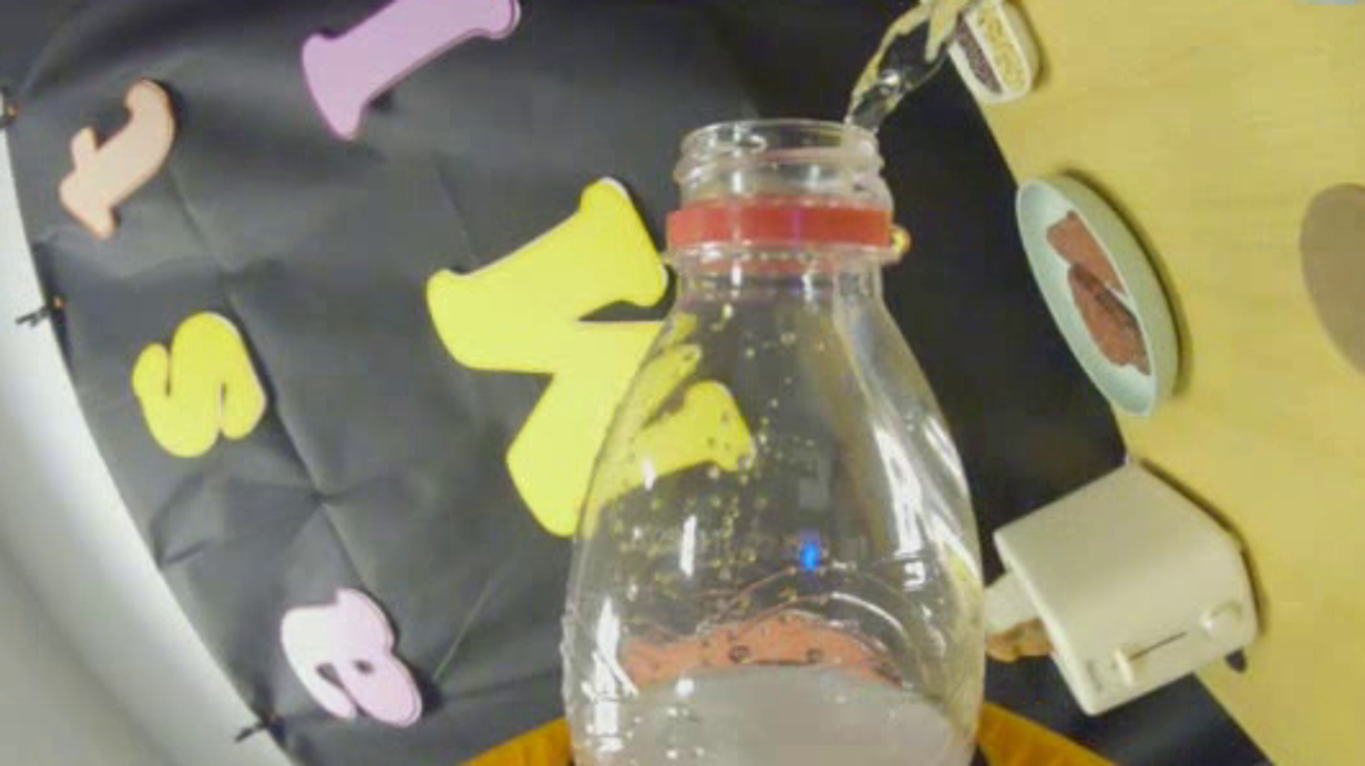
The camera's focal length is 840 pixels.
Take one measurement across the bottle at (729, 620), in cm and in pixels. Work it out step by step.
Real size ≈ 5.5 cm
Opposite edges: (564, 620), (983, 620)
Size in pixels = 983 - 564 = 419 px
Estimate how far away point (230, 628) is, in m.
1.081
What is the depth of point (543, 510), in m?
0.938
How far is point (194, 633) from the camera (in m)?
1.111
